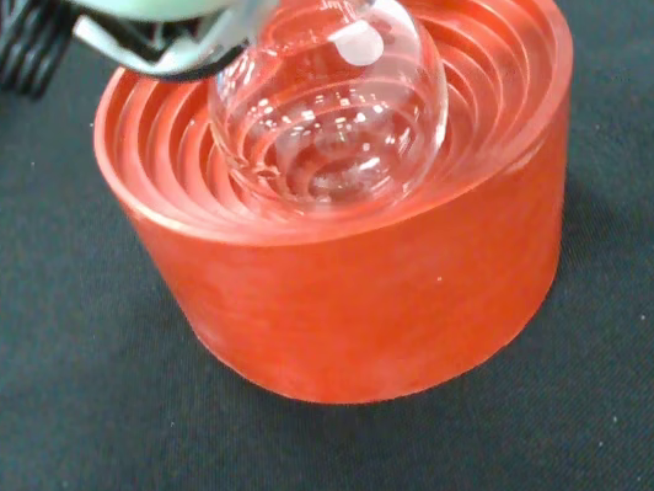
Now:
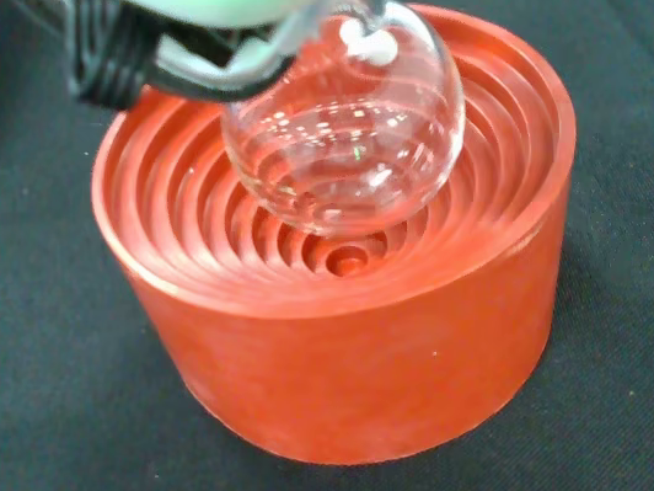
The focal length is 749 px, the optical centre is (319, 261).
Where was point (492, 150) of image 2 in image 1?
[490, 81]
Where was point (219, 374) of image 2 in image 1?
[227, 314]
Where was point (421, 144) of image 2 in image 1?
moved
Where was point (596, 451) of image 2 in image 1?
[609, 375]
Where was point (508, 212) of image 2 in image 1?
[508, 133]
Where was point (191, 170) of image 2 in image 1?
[192, 122]
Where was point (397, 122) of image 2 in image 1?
moved
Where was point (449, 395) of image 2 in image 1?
[457, 324]
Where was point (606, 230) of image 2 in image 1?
[612, 164]
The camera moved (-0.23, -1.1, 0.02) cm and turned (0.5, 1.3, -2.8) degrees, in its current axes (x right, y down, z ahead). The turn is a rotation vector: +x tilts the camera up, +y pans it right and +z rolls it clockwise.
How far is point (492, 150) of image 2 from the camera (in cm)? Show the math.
Match in image 1: (490, 81)
Lens distortion: small
With the camera's turn undone = (490, 81) rotated by (-0.5, -1.3, 2.8) degrees = (480, 97)
Parallax in y = 97 - 150 = -53 px
Pixels from centre = 97 - 261 = -164 px
Depth = (focal length * move down - pixels from centre * move ahead) / parallax = (749 * (-1.1) - (-164) * 0.02) / (-53) = (-823.9 - (-3.28)) / (-53) = -820.62 / (-53) = 15.5 cm
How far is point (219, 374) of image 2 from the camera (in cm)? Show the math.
Match in image 1: (227, 314)
Lens distortion: small
With the camera's turn undone = (227, 314) rotated by (-0.5, -1.3, 2.8) degrees = (207, 316)
Parallax in y = 316 - 374 = -58 px
Pixels from centre = 316 - 261 = 55 px
Depth = (focal length * move down - pixels from centre * move ahead) / parallax = (749 * (-1.1) - 55 * 0.02) / (-58) = (-823.9 - 1.1) / (-58) = -825 / (-58) = 14.2 cm
